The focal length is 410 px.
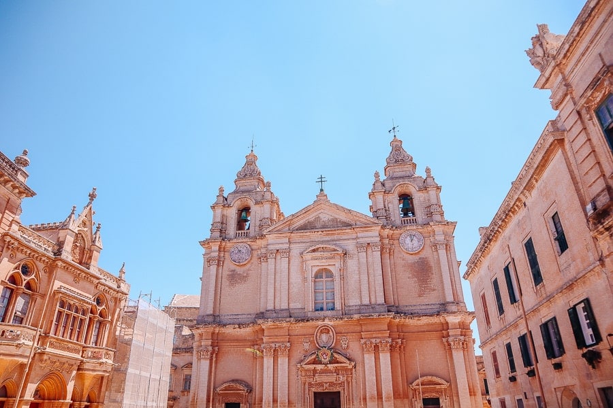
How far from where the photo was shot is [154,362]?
27.2m

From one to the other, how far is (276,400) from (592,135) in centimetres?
2052

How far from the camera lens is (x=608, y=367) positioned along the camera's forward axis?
11.0 m

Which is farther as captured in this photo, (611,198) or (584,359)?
(584,359)

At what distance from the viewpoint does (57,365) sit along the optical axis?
18547mm

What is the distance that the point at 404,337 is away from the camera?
2452 centimetres

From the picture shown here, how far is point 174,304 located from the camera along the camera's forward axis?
47.3 metres

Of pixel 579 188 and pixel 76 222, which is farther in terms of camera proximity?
pixel 76 222

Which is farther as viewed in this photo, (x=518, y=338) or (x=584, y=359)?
(x=518, y=338)

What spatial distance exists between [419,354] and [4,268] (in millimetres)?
21377

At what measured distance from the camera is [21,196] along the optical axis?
58.2 ft

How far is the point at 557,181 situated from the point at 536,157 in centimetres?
147

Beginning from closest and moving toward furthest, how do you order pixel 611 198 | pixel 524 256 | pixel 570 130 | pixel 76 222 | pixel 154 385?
pixel 611 198, pixel 570 130, pixel 524 256, pixel 76 222, pixel 154 385

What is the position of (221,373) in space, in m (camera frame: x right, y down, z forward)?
(-5.30, 10.63, 25.36)

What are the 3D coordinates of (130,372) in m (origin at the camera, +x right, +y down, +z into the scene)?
(-10.45, 10.04, 24.06)

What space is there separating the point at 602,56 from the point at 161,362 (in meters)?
29.1

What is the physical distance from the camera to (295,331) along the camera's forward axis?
2500 centimetres

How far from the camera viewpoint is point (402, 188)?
29266mm

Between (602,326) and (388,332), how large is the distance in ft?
45.1

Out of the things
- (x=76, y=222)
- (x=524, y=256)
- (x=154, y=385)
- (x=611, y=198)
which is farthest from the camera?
(x=154, y=385)

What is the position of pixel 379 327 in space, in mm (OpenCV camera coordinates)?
(4345, 7335, 24062)

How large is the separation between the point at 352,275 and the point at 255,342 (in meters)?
7.49

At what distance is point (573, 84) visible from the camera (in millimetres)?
11953
